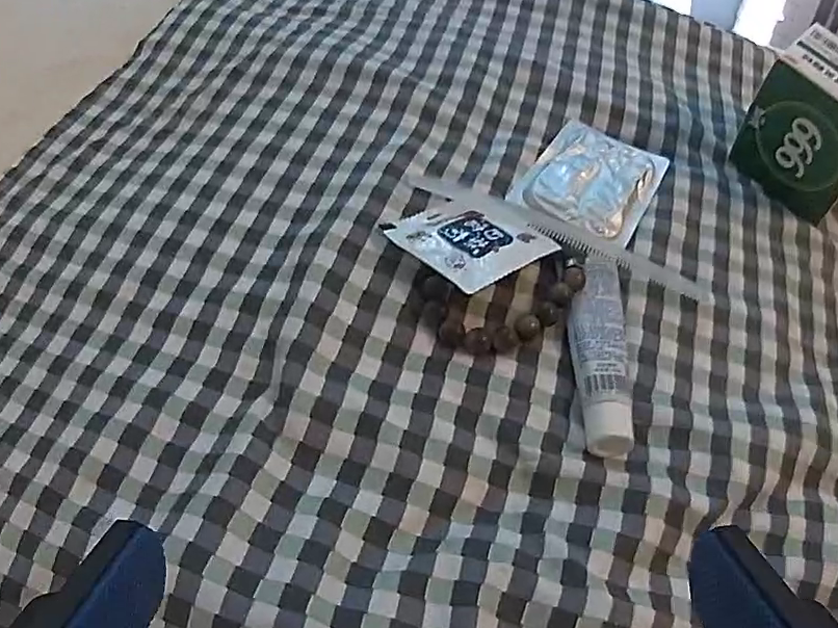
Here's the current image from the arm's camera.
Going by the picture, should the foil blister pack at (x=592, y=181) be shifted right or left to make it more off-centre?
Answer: right
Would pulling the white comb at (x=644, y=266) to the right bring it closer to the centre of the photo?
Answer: no
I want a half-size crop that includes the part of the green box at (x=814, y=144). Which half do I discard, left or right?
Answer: left
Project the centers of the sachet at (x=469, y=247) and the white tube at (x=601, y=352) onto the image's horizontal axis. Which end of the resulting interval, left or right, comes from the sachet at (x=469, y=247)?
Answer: left
